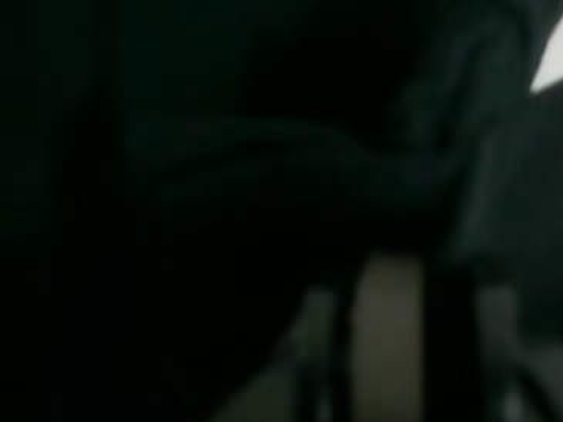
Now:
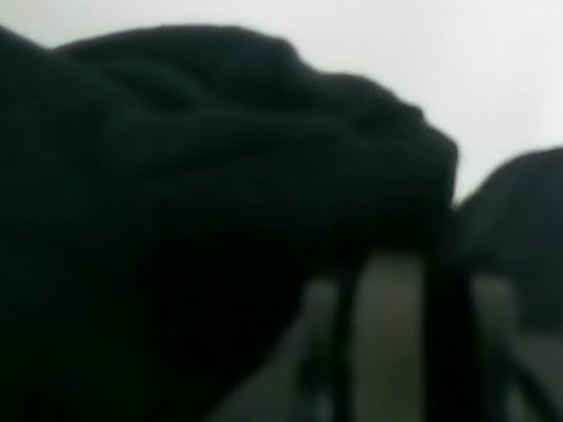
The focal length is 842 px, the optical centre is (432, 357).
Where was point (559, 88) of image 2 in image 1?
out of view
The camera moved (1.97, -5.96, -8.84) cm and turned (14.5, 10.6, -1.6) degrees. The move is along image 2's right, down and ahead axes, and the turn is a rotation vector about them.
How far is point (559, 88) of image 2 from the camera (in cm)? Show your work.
Match in image 1: out of view, so can't triangulate
Depth by eye ≈ 36.9 cm
